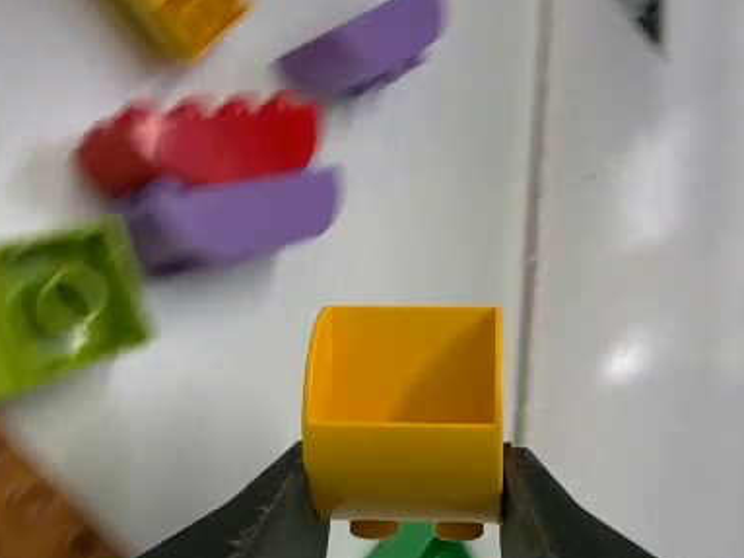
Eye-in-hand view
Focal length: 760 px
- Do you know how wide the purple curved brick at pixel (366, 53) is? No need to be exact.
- 1 inch
